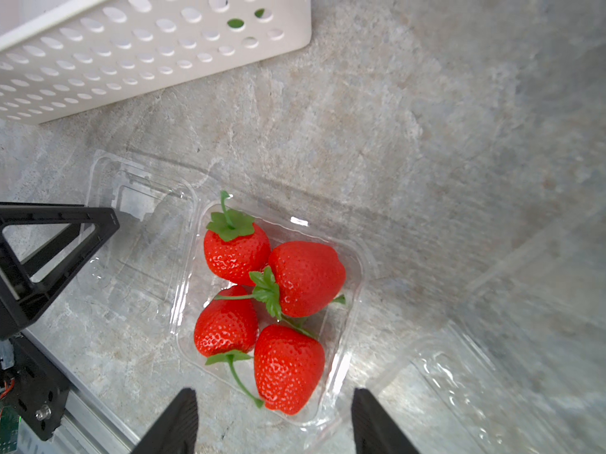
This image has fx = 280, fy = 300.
Q: Find the offset of the white basket near (98, 52) from the fingertip point, expressed in the gripper frame. No need to be exact.
A: left by 10 centimeters, up by 11 centimeters and forward by 12 centimeters
Q: How far away along the pointing direction is the strawberry near (289, 356) from the gripper fingertips? No need to be exact.
A: 4 centimeters
